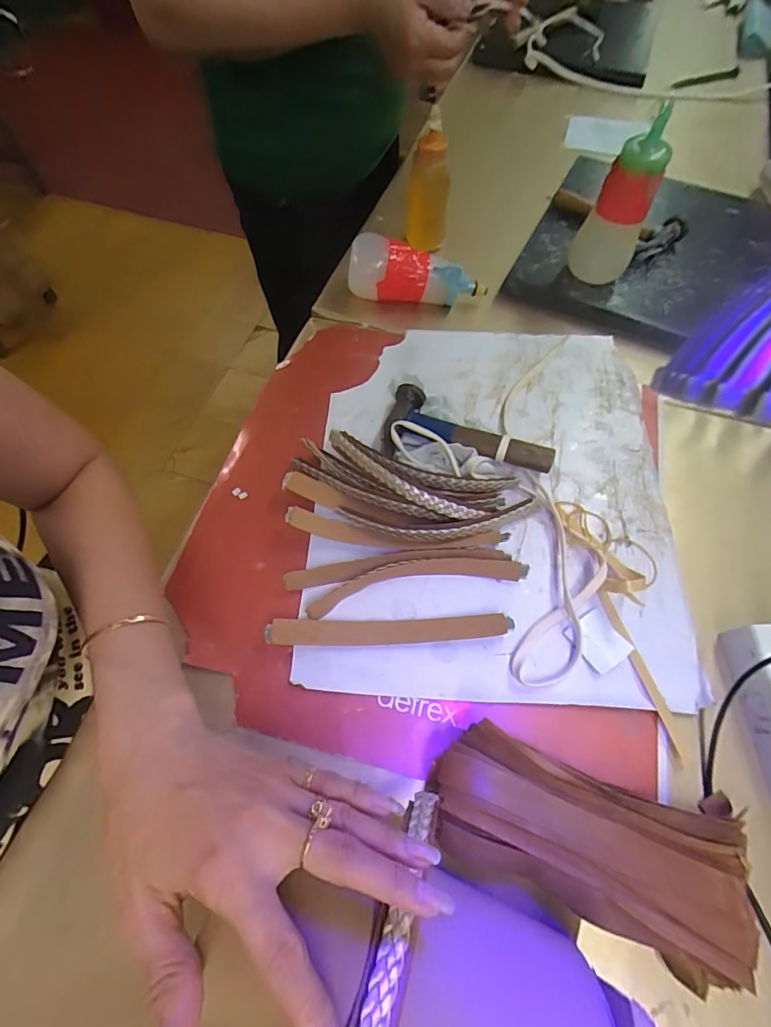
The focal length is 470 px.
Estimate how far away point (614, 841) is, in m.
0.27
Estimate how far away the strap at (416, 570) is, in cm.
38.6
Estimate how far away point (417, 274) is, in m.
0.51
